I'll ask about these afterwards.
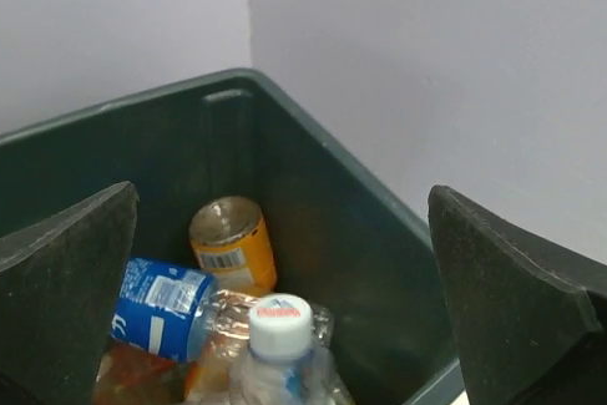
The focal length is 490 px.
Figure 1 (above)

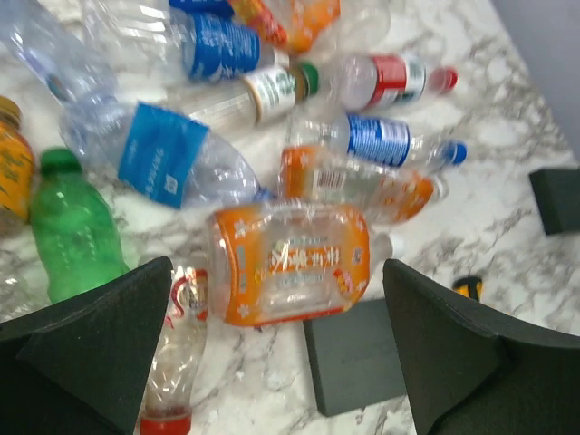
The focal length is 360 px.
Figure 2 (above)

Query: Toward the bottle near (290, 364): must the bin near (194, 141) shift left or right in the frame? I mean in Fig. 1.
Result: right
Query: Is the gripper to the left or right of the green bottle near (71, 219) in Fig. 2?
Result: right
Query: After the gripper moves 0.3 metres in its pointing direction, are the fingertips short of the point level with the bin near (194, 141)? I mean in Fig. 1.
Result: nope
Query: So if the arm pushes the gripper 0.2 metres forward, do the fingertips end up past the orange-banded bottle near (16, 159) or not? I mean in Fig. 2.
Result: yep
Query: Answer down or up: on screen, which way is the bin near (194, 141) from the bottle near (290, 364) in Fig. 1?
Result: up
